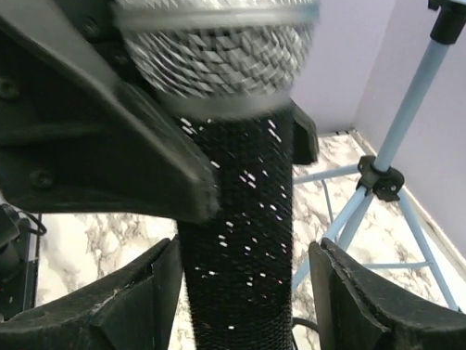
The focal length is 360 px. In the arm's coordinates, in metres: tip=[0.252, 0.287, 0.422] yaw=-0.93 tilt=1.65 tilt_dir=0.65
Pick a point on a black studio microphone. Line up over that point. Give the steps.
Black studio microphone: pixel (220, 42)
Going straight down, the gripper lands at: (248, 246)
Offset right in the picture ≈ -0.017 m
Offset up in the picture ≈ -0.010 m, ignoring height (the point only appears above the landing spot because of the viewpoint)
Picture right, in the arm's axes = (cos(yaw), sin(yaw)) = (cos(-0.93), sin(-0.93)) = (0.598, -0.802)
Picture up, in the arm's axes = (-sin(yaw), cos(yaw)) = (0.802, 0.598)
Move = offset right · picture right + offset up · picture up = -0.017 · (0.598, -0.802) + (-0.010) · (0.802, 0.598) = (-0.018, 0.008) m
Goal = tip + move = (0.252, 0.287) + (-0.018, 0.008) = (0.234, 0.295) m
Length of the move = √((-0.018)² + 0.008²) = 0.01970 m
Already lined up (within 0.02 m)? 0.01970 < 0.02, so yes
